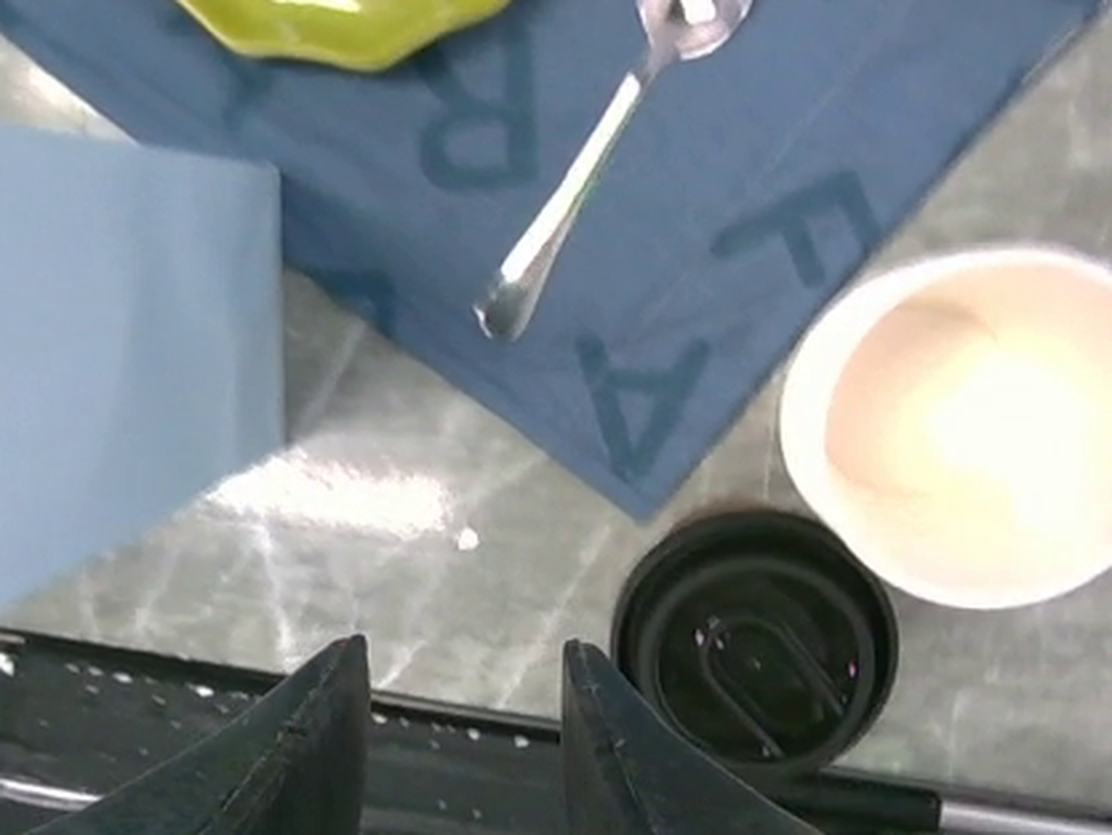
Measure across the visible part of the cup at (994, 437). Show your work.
Actual size ≈ 8.9 cm
Edge pixels: (935, 259), (1048, 598)
Size in the image = √((1048 − 935)² + (598 − 259)²) = 357 px
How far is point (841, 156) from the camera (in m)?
0.37
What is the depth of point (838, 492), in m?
0.27
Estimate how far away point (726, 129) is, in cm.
37.6
